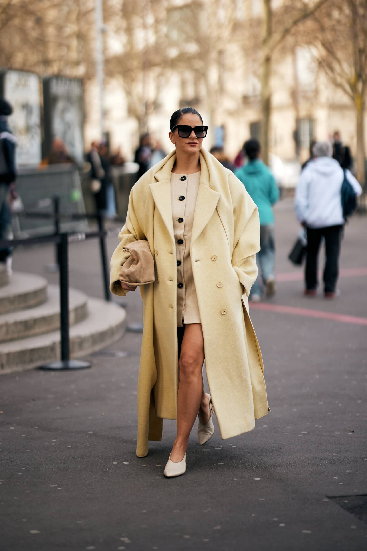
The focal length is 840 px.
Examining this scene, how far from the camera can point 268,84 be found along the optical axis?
2068 cm

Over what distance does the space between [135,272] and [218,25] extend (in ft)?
132

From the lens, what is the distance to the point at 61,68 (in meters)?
34.3

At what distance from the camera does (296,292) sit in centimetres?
1130

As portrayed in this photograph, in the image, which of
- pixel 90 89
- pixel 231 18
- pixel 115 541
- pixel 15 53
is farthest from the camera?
pixel 90 89

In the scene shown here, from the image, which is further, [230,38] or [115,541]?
[230,38]

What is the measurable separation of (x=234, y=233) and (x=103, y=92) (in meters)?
30.5

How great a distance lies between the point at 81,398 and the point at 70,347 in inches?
58.2

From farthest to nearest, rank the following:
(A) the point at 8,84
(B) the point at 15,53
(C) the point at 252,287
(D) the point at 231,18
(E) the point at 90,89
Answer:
(E) the point at 90,89 > (D) the point at 231,18 > (B) the point at 15,53 > (A) the point at 8,84 > (C) the point at 252,287

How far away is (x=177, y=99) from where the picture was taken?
68612 millimetres

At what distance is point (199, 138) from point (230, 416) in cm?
150

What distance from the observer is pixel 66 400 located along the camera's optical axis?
6.08 m

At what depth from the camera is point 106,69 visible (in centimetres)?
4328

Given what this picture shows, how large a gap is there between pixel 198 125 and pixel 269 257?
6539mm

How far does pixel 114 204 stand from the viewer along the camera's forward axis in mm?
22328

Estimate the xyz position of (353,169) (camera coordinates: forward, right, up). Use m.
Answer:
(32.80, 6.70, 4.16)

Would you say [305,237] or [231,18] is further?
[231,18]

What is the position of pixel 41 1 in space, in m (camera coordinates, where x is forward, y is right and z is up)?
(21.26, -3.62, 6.98)

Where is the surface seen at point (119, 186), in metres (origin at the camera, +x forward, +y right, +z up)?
(23.69, -1.83, 2.51)

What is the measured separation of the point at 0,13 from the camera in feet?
56.1

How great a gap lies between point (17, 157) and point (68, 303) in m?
11.6

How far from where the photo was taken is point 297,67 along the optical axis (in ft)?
186

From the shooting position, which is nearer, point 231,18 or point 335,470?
point 335,470
